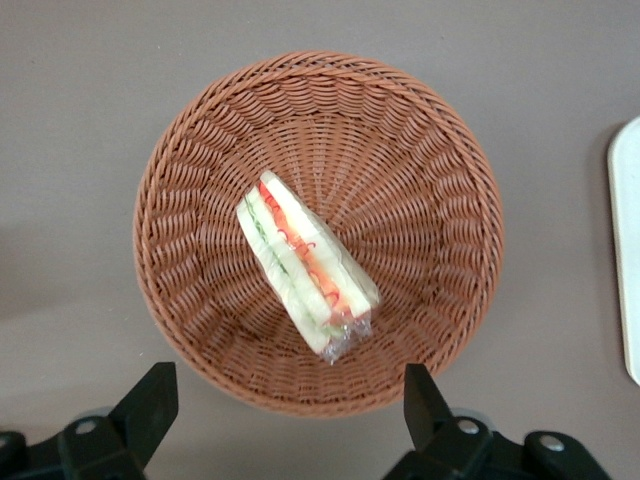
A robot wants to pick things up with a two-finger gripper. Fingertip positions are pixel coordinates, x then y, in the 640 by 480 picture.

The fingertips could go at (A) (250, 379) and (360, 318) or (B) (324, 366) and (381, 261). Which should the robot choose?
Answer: B

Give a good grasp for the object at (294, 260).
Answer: [[275, 333], [392, 274]]

